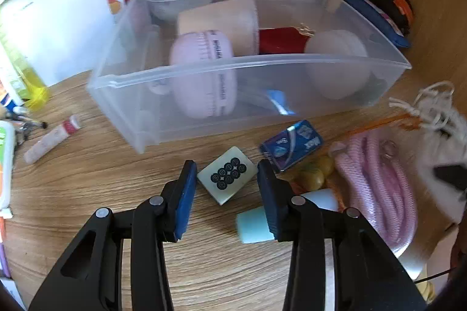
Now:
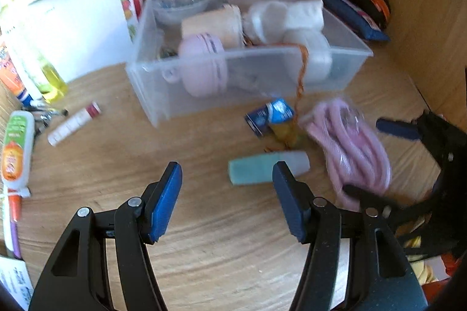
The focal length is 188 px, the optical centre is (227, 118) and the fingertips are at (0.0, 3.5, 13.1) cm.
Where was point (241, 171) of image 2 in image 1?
[252, 221]
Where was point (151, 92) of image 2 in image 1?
[132, 111]
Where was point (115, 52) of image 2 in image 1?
[100, 53]
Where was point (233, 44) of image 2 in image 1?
[245, 47]
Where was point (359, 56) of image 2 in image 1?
[395, 69]
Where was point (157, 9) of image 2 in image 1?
[152, 1]
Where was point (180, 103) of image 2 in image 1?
[174, 124]
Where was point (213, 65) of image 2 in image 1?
[216, 75]
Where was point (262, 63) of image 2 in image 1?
[282, 73]
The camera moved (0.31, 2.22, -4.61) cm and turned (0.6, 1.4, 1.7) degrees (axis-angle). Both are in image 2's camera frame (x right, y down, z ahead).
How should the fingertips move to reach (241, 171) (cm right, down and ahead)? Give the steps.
Same point in image 1: (252, 221)
Lens distortion: too large to triangulate
Depth by eye ≈ 14.5 cm
Right of the camera = (x − centre x) × depth / focal length = (241 − 227) × 14.5 / 188 = 1.1 cm
Down from the camera = (y − centre y) × depth / focal length = (171 − 118) × 14.5 / 188 = 4.1 cm
From the fingertips = (right, down, depth) − fingertips = (1.1, 4.1, 14.5) − (0.0, 3.5, 13.1) = (1.1, 0.6, 1.4) cm
Would closing now pinch that exact spot? maybe
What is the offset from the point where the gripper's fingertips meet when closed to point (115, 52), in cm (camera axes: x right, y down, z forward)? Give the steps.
Same point in image 1: (100, 53)
Lens distortion: too large to triangulate
Depth by eye ≈ 21.6 cm
Right of the camera ≈ -15.6 cm
Down from the camera ≈ -9.3 cm
From the fingertips = (right, down, depth) − fingertips = (-15.6, -9.3, 21.6) − (0.0, 3.5, 13.1) = (-15.6, -12.8, 8.5) cm
Would closing now pinch that exact spot? no
